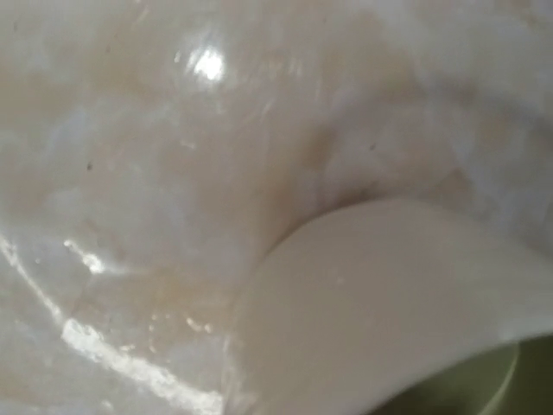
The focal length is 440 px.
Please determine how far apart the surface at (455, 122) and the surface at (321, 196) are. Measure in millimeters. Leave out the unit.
48
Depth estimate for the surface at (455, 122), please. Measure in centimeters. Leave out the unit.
13.1
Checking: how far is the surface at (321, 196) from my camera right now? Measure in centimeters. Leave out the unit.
13.3
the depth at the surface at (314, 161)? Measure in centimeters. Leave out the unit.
13.2
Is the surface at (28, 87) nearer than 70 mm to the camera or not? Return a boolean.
False
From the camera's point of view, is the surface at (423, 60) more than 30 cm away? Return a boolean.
False
